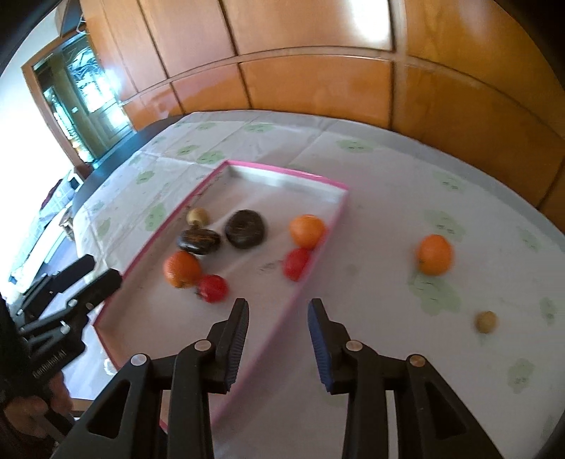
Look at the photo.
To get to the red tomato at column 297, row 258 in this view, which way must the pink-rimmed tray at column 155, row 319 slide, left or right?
right
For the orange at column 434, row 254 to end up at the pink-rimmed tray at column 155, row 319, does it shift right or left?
left
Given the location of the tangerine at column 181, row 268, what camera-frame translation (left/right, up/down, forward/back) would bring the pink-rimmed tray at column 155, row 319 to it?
right 4.3 centimetres; up 6.1 centimetres; back 1.0 centimetres
